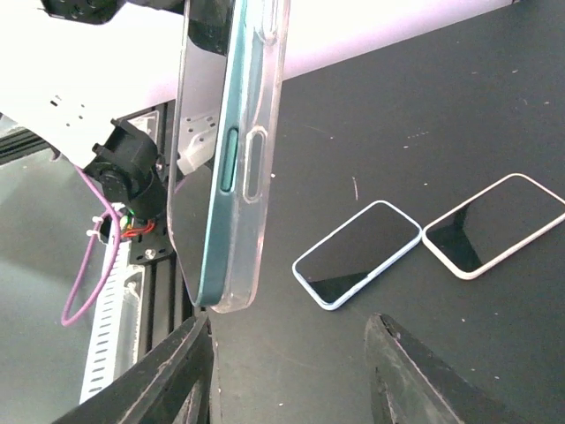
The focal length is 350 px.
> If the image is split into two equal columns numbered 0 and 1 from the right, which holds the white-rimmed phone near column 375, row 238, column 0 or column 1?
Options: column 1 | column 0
column 0
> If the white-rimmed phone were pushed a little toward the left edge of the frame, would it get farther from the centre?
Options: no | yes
no
